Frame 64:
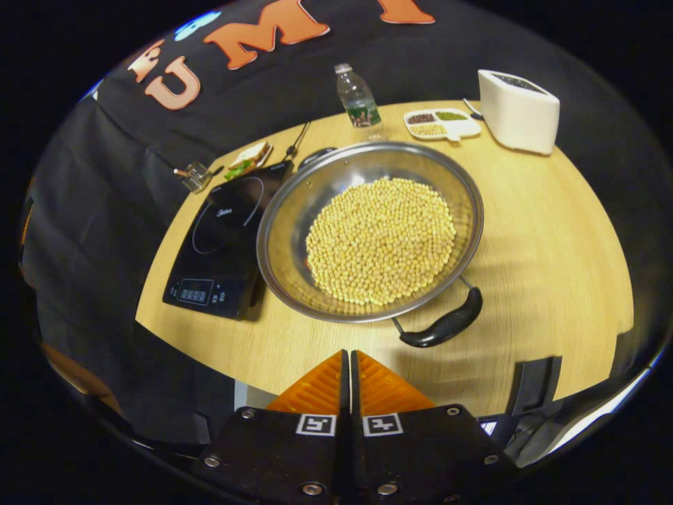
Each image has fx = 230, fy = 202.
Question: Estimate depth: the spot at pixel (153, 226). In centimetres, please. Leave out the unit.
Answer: 82.9

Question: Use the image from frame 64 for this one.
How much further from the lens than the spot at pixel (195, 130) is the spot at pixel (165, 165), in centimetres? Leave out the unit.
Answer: 11.7

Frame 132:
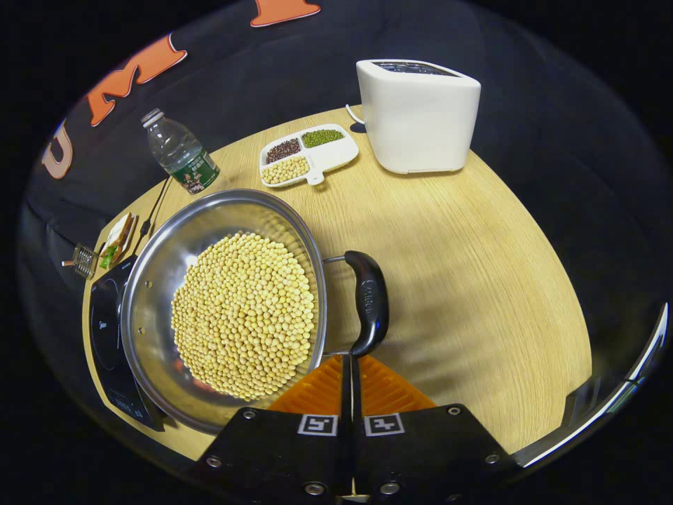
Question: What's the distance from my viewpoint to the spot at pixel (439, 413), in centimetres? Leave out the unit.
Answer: 5.5

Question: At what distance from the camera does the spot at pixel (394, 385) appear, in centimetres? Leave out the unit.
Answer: 8.7

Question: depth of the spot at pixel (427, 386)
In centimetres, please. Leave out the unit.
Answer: 13.1

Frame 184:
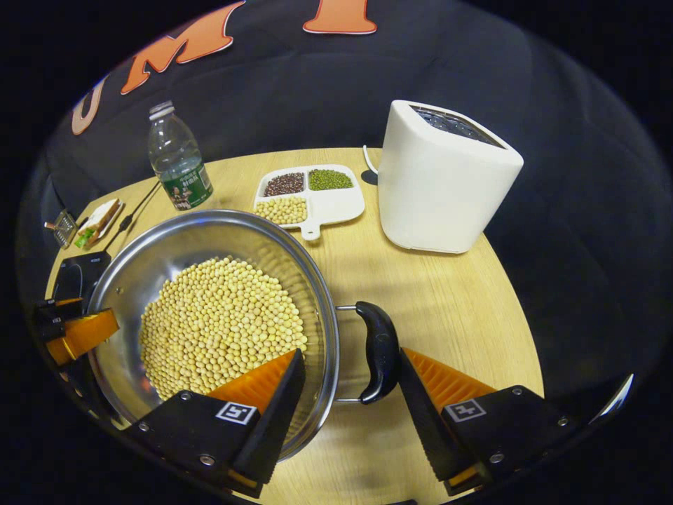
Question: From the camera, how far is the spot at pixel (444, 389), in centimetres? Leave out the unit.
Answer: 8.2

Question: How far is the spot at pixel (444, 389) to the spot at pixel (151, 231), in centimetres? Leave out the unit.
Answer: 30.4

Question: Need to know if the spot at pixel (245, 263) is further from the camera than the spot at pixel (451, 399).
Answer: Yes

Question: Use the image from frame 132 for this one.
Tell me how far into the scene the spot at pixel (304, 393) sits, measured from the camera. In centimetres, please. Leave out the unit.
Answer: 8.4

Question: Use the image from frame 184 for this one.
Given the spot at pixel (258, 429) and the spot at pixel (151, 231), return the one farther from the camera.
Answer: spot at pixel (151, 231)

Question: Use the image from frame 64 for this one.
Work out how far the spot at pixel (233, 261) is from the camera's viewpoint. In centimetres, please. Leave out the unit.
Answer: 32.1

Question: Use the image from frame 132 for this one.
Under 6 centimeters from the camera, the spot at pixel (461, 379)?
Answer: No

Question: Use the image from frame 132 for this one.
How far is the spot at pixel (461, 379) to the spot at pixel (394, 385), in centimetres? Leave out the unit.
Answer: 8.3

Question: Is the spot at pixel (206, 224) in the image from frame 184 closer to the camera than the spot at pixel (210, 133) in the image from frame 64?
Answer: Yes

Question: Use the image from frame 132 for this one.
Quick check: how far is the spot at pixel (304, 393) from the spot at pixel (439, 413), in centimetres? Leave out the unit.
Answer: 5.9

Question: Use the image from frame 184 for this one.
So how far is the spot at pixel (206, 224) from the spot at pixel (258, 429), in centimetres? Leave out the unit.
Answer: 22.1

